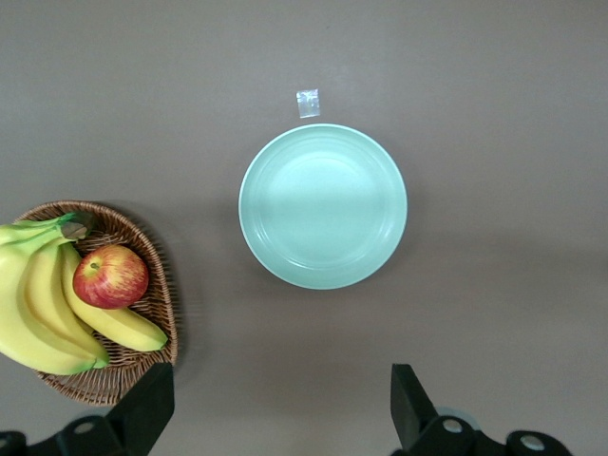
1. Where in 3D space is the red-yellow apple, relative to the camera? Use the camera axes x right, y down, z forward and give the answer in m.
(-0.216, 0.048, 0.402)
